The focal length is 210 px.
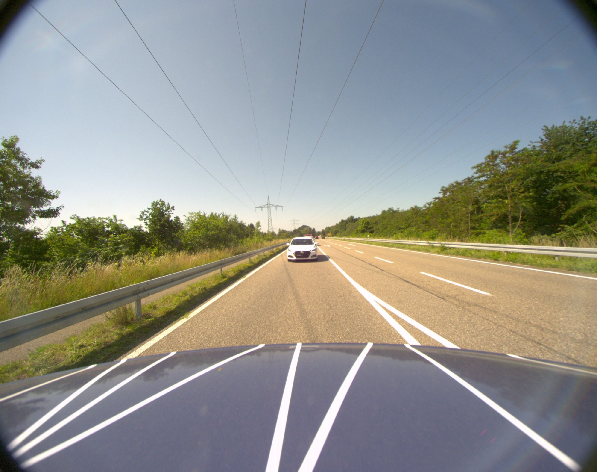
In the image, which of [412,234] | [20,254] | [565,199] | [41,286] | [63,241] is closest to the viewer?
[41,286]

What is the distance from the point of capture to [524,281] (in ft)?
21.4

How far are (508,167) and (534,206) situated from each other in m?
5.55

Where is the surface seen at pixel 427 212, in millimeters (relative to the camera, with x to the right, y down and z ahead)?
(22115, -4473, 36332)

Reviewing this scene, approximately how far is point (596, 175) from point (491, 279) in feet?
64.9

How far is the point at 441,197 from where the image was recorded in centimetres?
3352

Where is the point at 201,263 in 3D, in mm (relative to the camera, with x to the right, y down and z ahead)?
(-5807, 1500, 12390)

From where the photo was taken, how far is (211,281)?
27.6 feet

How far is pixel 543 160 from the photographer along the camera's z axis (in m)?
19.1

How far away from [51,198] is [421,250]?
24.2m

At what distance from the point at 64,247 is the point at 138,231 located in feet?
13.8

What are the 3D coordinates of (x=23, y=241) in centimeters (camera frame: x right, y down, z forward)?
(-1688, 22, 1283)

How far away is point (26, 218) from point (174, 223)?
703cm

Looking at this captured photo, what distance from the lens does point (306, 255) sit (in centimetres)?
1246

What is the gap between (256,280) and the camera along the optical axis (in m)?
8.11

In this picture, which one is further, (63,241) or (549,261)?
(63,241)

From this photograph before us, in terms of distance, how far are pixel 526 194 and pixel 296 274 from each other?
2495cm

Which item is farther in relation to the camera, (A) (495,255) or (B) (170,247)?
(B) (170,247)

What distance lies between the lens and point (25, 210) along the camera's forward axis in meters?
11.0

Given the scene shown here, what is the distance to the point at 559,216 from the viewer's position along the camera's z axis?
19497 mm

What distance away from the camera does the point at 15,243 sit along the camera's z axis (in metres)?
12.0

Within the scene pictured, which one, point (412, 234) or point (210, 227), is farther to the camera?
point (412, 234)

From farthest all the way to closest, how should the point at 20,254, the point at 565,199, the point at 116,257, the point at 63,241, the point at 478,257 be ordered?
the point at 565,199 → the point at 63,241 → the point at 20,254 → the point at 478,257 → the point at 116,257
